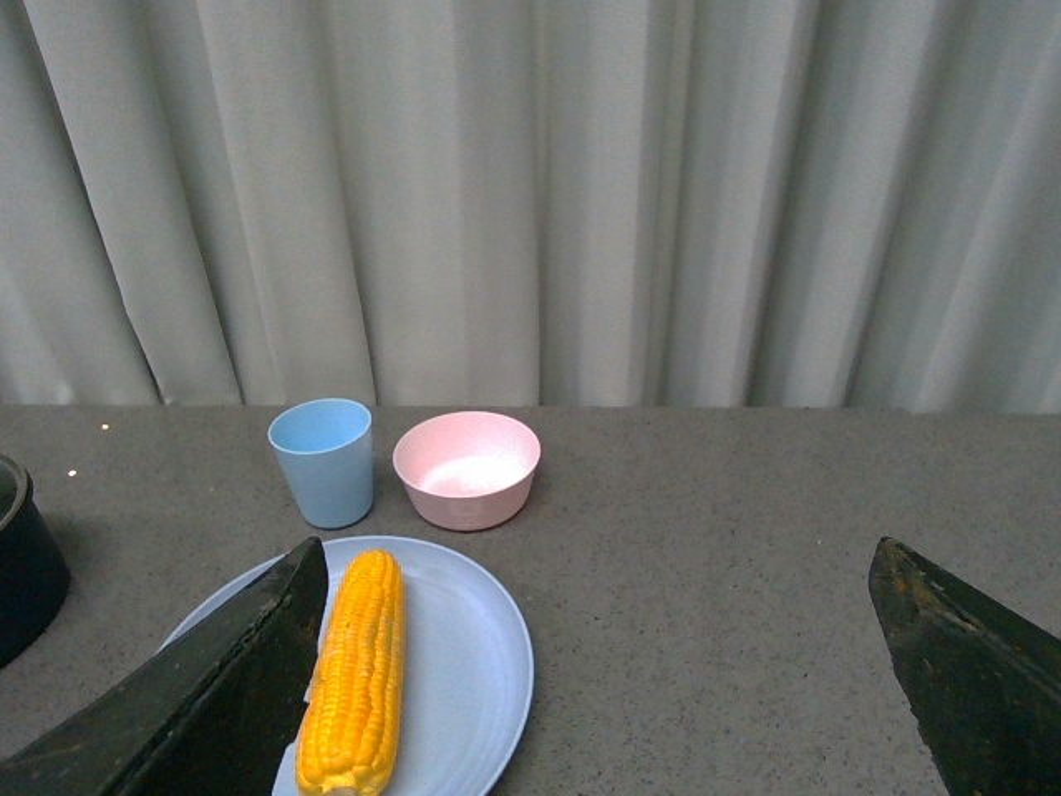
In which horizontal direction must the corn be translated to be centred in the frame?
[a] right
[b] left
a
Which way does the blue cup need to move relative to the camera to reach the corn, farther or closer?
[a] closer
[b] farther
a
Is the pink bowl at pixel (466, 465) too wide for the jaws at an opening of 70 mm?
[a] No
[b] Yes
b
